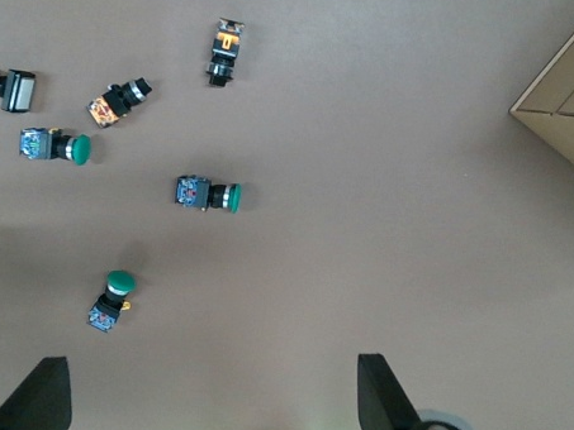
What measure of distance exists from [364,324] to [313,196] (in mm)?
193

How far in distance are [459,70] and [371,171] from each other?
16.1 cm

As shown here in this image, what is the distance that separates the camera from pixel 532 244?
2.205 ft

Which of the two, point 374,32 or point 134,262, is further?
point 134,262

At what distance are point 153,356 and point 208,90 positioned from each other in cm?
37.3

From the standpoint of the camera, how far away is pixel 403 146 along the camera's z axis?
0.626 m

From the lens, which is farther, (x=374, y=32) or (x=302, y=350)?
(x=302, y=350)

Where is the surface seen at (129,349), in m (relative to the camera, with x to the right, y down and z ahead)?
(-0.219, 0.188, 0.678)

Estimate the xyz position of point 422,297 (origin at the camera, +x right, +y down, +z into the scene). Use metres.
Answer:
(0.181, 0.111, 0.683)

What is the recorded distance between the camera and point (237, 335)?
2.235ft

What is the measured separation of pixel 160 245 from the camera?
25.22 inches

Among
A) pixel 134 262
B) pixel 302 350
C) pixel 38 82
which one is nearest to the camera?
pixel 38 82

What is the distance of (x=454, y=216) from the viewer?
65.5cm

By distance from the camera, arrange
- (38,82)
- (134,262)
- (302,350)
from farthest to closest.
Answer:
1. (302,350)
2. (134,262)
3. (38,82)

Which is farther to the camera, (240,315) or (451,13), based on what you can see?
(240,315)

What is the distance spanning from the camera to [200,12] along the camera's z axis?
56.6cm

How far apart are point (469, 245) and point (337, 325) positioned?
20.4cm

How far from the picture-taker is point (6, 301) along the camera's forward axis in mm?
648

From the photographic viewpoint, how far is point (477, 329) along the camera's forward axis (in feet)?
2.296

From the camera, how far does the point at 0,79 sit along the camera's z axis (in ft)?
1.819

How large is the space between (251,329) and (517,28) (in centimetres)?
50.9

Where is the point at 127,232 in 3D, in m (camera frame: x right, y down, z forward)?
(-0.210, 0.023, 0.632)

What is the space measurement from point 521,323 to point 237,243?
0.402 metres
